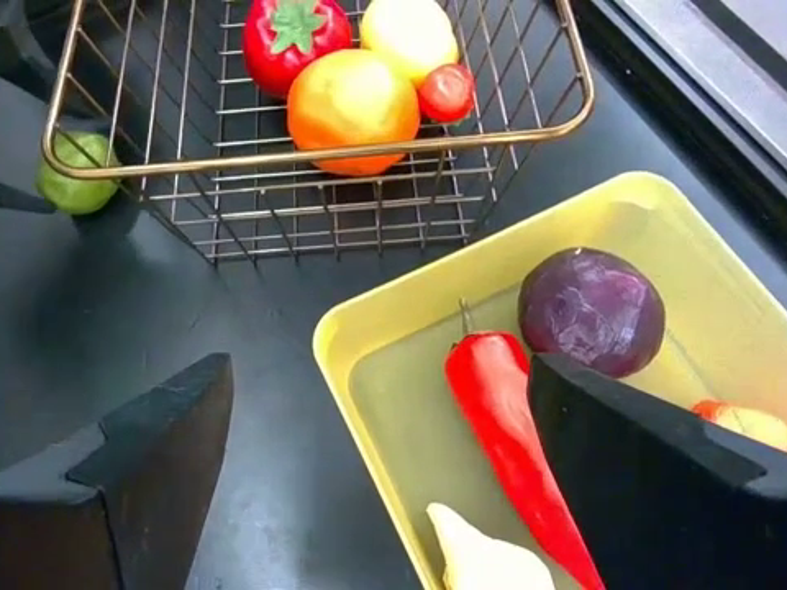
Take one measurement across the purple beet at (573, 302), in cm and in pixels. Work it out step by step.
Actual span ≈ 6.7 cm
Edges: (521, 286), (665, 332)
Span in the image = sqrt((665 - 521)^2 + (332 - 286)^2) = 151 px
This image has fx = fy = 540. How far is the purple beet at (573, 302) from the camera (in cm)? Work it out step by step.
Depth = focal length * actual span / span in the image = 540 * 6.7 / 151 = 24.0 cm
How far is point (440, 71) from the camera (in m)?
0.304
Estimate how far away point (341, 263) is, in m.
0.321
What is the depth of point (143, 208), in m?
0.347
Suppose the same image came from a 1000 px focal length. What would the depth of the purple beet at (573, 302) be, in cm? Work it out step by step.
Depth = focal length * actual span / span in the image = 1000 * 6.7 / 151 = 44.4 cm
